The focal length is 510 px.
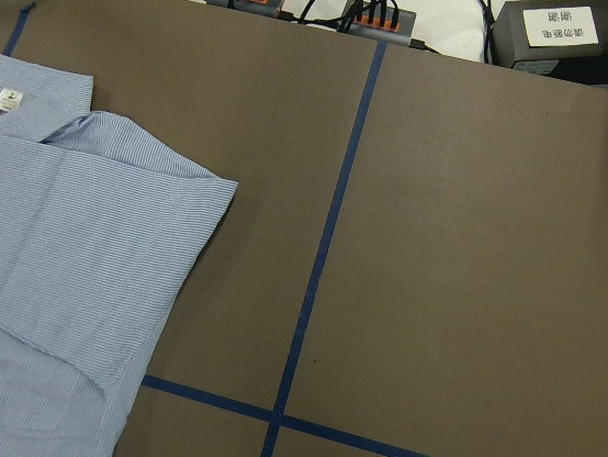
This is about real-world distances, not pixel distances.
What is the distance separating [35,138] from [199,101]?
0.176m

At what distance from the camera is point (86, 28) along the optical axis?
1.874ft

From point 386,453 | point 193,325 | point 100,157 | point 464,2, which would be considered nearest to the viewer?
point 386,453

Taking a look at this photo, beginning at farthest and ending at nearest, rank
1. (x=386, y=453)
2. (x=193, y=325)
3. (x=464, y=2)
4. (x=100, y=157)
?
(x=464, y=2) > (x=100, y=157) > (x=193, y=325) > (x=386, y=453)

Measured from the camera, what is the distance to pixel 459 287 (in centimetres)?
48.2

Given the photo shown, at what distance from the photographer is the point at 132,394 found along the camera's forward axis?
0.465 metres

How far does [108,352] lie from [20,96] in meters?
0.300

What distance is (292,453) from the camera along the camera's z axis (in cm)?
45.5

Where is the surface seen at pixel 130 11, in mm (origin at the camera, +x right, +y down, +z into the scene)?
(-196, -245, 574)

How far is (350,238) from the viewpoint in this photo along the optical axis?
0.499 metres

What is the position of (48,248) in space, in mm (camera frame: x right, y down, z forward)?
(-253, 20, 509)

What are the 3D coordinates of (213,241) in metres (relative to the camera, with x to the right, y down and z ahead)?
(-0.090, 0.013, 0.507)

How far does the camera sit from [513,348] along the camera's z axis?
46.7cm

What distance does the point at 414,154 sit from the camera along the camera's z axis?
1.693 feet

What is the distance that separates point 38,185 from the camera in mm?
529

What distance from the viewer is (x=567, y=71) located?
0.599m

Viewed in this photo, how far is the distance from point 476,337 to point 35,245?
43.8 centimetres

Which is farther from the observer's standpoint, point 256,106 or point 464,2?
point 464,2

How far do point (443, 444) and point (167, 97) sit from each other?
0.440 meters

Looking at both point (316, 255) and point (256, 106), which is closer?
point (316, 255)

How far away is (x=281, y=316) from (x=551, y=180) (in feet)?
0.985

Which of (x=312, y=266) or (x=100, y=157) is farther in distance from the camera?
(x=100, y=157)

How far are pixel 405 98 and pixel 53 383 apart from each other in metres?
0.443
